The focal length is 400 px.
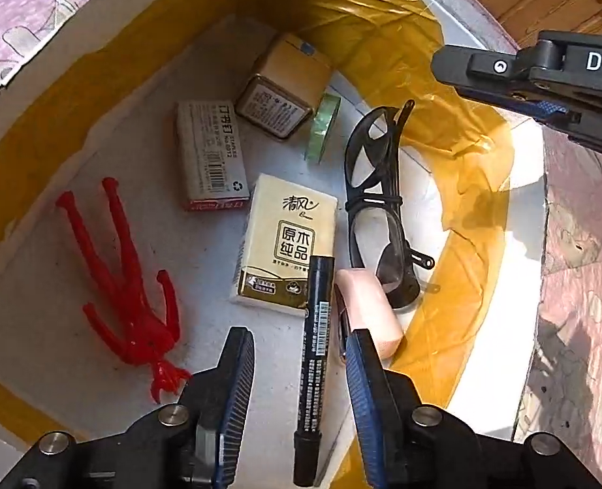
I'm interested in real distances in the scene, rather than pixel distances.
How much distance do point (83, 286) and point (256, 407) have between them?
0.381 feet

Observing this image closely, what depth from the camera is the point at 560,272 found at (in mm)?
417

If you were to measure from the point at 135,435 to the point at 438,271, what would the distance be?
22.3 cm

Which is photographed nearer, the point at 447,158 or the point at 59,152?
the point at 59,152

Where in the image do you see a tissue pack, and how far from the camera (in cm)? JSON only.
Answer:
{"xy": [288, 244], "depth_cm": 22.4}

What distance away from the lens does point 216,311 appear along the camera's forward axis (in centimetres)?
22.0

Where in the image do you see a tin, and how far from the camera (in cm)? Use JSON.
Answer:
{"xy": [281, 87], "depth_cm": 22.8}

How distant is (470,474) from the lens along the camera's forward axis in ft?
0.197

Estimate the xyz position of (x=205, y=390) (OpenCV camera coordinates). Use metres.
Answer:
(-0.023, 0.035, 0.089)

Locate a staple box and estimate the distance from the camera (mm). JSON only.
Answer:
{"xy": [209, 156], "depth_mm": 227}

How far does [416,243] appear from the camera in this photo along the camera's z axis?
308 mm

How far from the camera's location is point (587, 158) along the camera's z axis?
0.586m

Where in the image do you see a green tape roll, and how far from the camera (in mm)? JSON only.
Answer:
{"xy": [322, 126], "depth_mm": 241}

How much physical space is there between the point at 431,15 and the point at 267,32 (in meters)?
0.128

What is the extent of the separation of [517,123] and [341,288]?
6.81 inches

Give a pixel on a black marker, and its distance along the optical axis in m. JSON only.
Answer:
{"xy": [315, 368], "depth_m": 0.207}

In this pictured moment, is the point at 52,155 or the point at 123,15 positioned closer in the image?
the point at 123,15

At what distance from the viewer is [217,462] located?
7.0cm

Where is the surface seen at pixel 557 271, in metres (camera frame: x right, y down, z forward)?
(0.311, 0.034, 0.415)

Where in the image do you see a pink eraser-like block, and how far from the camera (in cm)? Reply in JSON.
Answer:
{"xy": [370, 309], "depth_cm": 23.1}

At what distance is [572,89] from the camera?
0.095 meters

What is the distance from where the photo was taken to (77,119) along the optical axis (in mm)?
164

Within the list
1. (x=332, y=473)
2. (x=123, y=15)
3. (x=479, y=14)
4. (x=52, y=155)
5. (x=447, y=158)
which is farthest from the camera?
(x=479, y=14)
